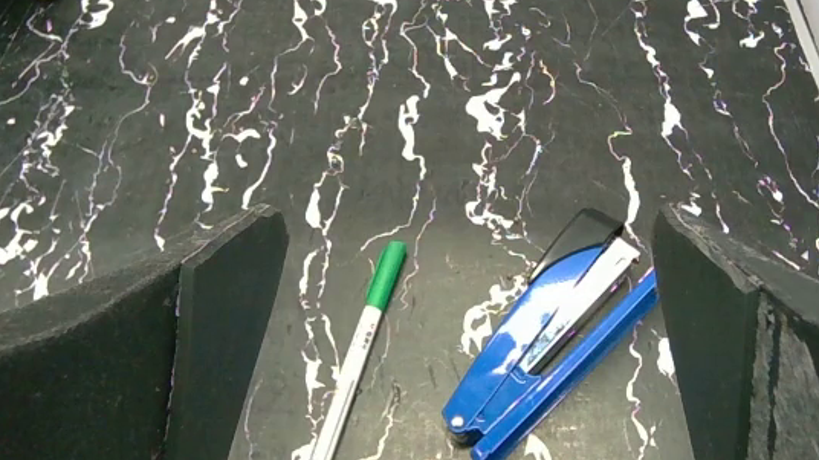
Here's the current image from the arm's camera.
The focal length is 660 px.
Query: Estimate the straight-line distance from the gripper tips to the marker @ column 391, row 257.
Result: 24.5 cm
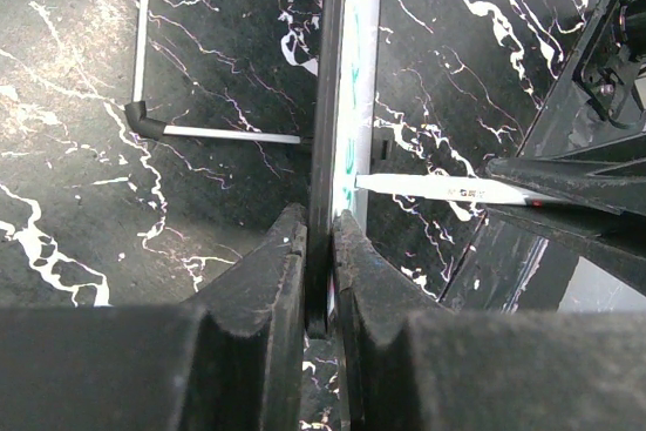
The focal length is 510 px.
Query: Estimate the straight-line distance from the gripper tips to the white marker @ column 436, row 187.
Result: 7.4 cm
